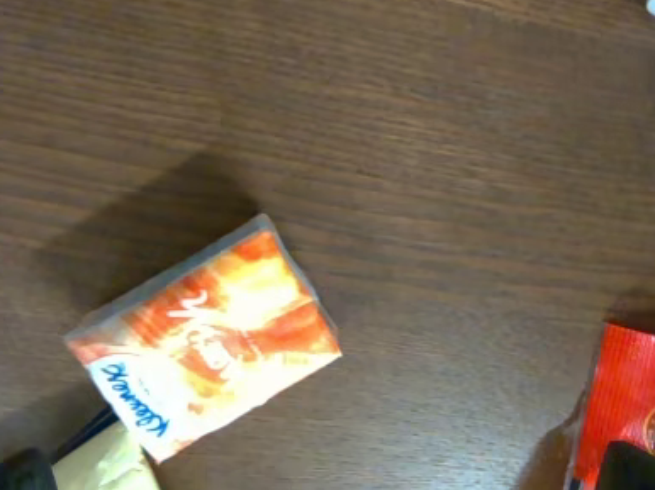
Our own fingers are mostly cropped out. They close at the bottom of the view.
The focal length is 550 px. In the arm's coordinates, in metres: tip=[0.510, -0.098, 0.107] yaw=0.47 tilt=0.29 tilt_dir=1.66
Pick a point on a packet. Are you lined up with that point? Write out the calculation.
Packet: at (218, 333)
Where the gripper would land: (298, 337)
Gap right in the picture ≈ -0.025 m
Gap up in the picture ≈ 0.002 m
Picture right, in the arm's axes = (cos(yaw), sin(yaw)) = (cos(0.47), sin(0.47)) = (0.892, 0.453)
Picture up, in the arm's axes = (-sin(yaw), cos(yaw)) = (-0.453, 0.892)
Move = gap right · picture right + gap up · picture up = -0.025 · (0.892, 0.453) + 0.002 · (-0.453, 0.892) = (-0.023, -0.010) m
Target = tip + move = (0.510, -0.098) + (-0.023, -0.010) = (0.487, -0.108) m
Length of the move = √((-0.023)² + (-0.010)²) = 0.025 m
Lined up (within 0.02 m)? 0.025 ≥ 0.02, so no
